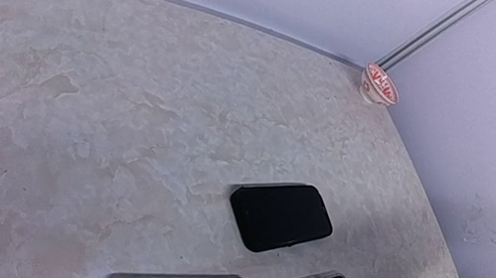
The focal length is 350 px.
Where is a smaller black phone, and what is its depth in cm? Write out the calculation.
Position in the image: (280, 216)
Edge pixels: (275, 183), (287, 246)
Size in the image = √((287 − 275)² + (246 − 183)²) = 64 px
Physical size ≈ 8.0 cm
Depth = focal length × physical size / size in the image = 350 × 8.0 / 64 = 43.8 cm
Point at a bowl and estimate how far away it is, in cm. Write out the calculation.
Position in the image: (380, 82)
Edge pixels: (362, 73), (394, 105)
Size in the image = √((394 − 362)² + (105 − 73)²) = 45 px
Physical size ≈ 10.2 cm
Depth = focal length × physical size / size in the image = 350 × 10.2 / 45 = 79.3 cm
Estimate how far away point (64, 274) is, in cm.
23.4
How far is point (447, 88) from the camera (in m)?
0.853
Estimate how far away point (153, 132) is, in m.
0.355
